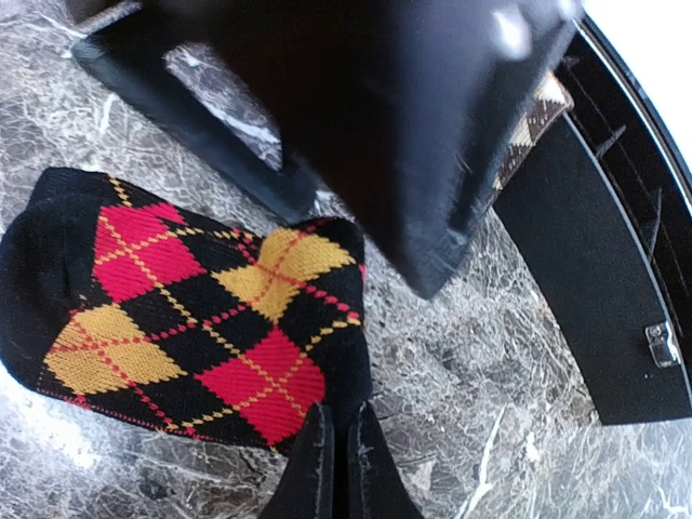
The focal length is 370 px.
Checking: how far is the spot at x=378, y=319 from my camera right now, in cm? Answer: It's 16.3 centimetres away.
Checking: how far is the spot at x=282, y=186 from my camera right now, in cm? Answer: It's 10.2 centimetres away.
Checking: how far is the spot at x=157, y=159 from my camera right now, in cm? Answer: It's 14.6 centimetres away.
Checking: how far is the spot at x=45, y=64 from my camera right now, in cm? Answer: It's 13.4 centimetres away.
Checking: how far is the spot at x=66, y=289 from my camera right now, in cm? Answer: It's 10.6 centimetres away.
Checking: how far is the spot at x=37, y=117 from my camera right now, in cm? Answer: It's 12.6 centimetres away.
